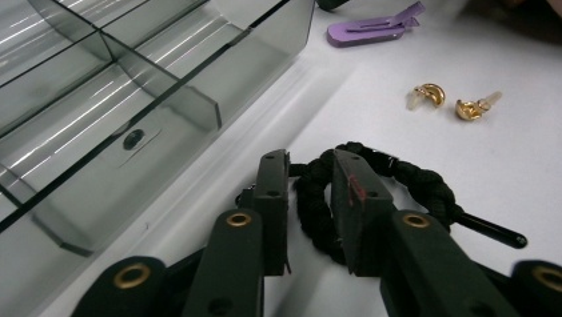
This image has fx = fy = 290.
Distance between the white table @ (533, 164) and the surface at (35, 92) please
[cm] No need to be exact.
22 cm
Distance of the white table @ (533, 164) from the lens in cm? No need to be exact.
13 cm
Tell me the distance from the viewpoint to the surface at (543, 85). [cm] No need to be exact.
15 cm
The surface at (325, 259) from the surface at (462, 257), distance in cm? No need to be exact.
5 cm
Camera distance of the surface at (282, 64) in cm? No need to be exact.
13 cm
